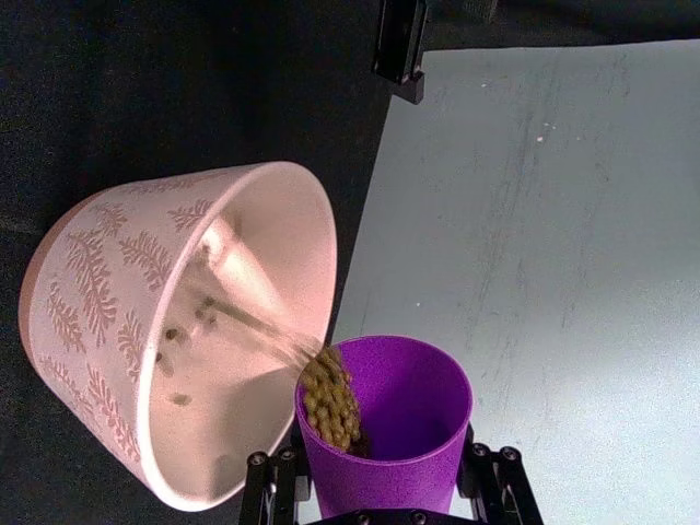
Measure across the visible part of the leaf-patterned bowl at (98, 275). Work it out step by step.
Real span ≈ 12.1 cm
Edge pixels: (84, 423), (317, 178)
Span in pixels = √((317 − 84)² + (423 − 178)²) = 338 px
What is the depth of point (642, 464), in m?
0.632
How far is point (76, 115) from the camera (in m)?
0.158
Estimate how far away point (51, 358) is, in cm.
14.0
